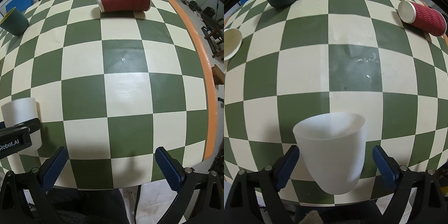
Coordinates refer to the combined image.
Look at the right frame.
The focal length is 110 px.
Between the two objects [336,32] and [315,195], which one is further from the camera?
[315,195]

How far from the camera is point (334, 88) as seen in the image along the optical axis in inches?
5.68

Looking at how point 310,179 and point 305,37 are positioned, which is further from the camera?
point 310,179

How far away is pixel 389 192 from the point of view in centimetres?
16.9

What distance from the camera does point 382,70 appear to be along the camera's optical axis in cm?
14.4

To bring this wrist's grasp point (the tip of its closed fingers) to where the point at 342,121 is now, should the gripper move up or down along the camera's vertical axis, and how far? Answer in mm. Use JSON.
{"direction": "up", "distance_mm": 28}

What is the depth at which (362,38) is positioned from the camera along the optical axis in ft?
0.45

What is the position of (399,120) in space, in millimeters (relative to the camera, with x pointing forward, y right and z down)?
(153, 106, 13)

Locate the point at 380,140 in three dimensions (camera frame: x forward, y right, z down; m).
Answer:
(0.155, 0.071, 0.044)

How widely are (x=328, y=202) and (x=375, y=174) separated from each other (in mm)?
120

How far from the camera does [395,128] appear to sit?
0.15 m

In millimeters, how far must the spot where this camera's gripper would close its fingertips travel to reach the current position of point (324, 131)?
25

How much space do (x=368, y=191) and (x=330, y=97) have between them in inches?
7.79

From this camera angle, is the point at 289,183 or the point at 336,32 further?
the point at 289,183

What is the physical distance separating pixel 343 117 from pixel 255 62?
184 mm

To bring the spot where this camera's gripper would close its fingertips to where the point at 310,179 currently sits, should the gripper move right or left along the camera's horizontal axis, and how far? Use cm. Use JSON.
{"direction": "left", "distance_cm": 4.4}

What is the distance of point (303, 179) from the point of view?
156 millimetres

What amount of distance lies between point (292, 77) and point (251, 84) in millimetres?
84

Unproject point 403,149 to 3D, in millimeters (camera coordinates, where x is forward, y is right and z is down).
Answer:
(159, 127, 69)

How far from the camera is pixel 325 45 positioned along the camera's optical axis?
5.42 inches

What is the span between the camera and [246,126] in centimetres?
14.2

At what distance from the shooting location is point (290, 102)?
0.470 feet

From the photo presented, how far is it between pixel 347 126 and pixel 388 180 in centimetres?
9.2

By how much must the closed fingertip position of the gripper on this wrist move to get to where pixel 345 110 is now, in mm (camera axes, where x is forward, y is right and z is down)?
(19, 14, -42)

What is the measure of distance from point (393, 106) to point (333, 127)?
9.9 cm
